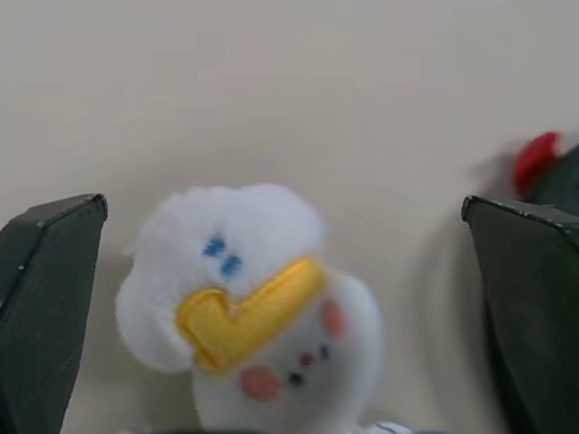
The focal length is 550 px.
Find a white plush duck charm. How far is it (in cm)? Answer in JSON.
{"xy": [242, 311], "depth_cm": 12.1}
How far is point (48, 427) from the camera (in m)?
0.072
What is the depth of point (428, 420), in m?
0.140
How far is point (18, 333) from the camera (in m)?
0.065
